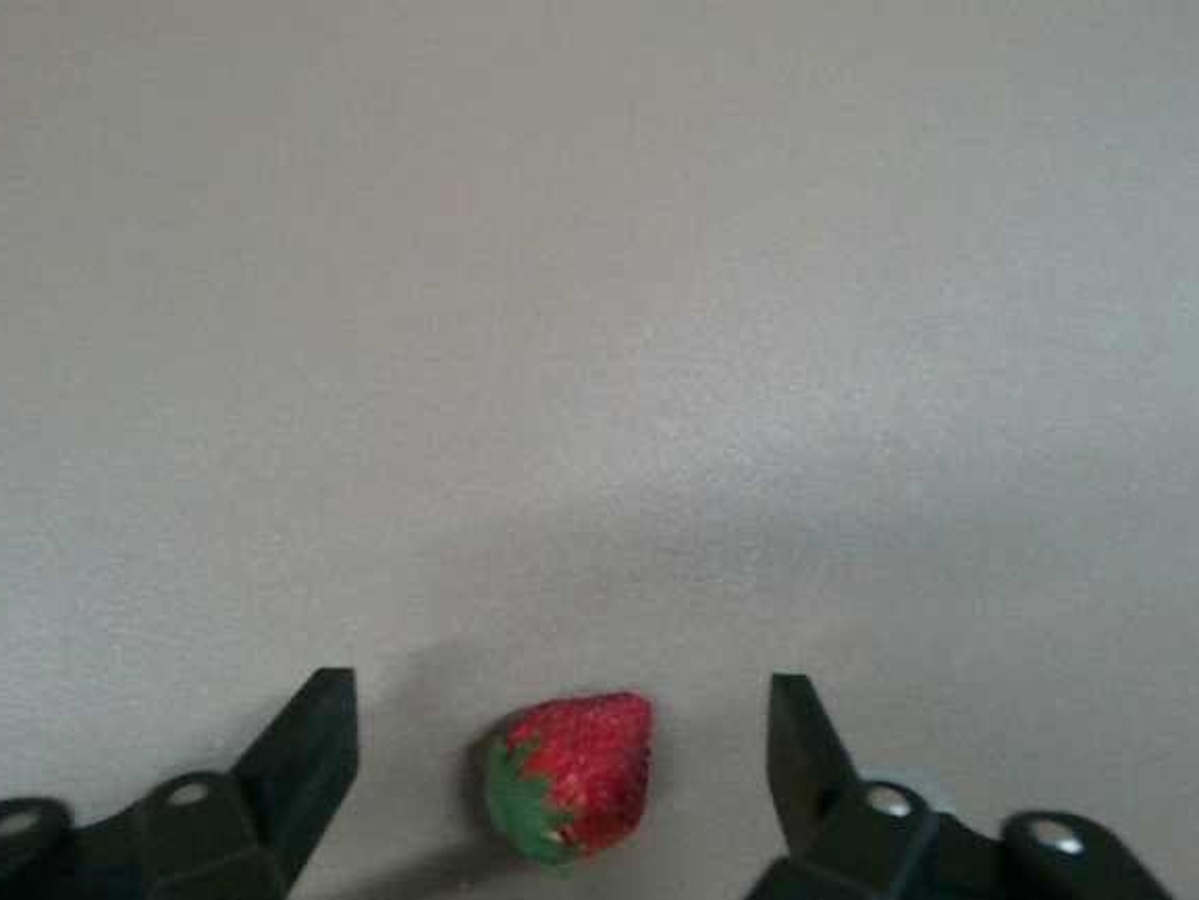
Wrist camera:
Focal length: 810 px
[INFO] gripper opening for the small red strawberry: 3.2 cm.
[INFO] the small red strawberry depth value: 15.8 cm.
